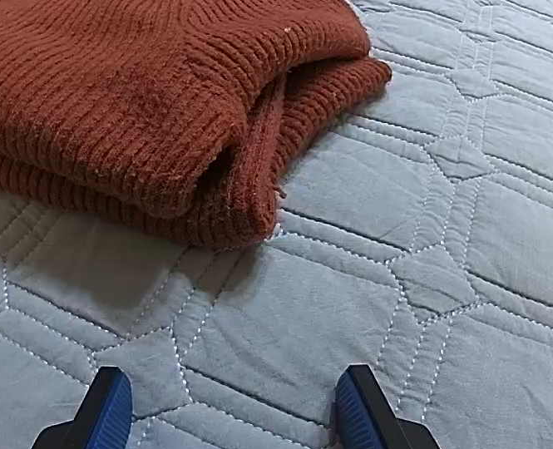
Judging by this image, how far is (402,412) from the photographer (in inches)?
4.62

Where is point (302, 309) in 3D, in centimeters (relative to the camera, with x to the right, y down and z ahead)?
(0.7, 2.3, 13.7)

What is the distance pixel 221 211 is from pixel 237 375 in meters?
0.043

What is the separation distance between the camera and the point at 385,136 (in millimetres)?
190

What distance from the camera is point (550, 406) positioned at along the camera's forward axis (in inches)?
4.63

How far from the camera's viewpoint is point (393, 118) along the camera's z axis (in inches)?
7.76

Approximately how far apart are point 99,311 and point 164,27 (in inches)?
3.80

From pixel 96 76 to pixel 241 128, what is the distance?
5.1 centimetres

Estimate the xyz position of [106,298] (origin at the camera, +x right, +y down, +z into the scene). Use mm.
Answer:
(-47, 20, 137)

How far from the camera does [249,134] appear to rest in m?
0.140

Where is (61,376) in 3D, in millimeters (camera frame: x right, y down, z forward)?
(-55, 39, 120)

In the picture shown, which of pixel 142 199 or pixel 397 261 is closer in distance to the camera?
pixel 142 199

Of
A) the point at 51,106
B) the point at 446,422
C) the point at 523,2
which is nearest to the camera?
the point at 446,422

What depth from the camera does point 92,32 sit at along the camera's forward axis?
16.7cm

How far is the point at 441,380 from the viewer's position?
0.123m

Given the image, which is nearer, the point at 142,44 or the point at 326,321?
the point at 326,321

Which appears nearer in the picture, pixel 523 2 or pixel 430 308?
pixel 430 308

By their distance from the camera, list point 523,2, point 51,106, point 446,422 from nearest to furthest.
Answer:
point 446,422
point 51,106
point 523,2

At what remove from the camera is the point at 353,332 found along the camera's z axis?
5.23 inches

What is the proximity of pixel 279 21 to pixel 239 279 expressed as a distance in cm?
8.8

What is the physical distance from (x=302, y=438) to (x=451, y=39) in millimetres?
220

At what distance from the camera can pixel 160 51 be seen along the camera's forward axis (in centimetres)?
14.9

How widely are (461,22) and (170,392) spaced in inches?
10.00
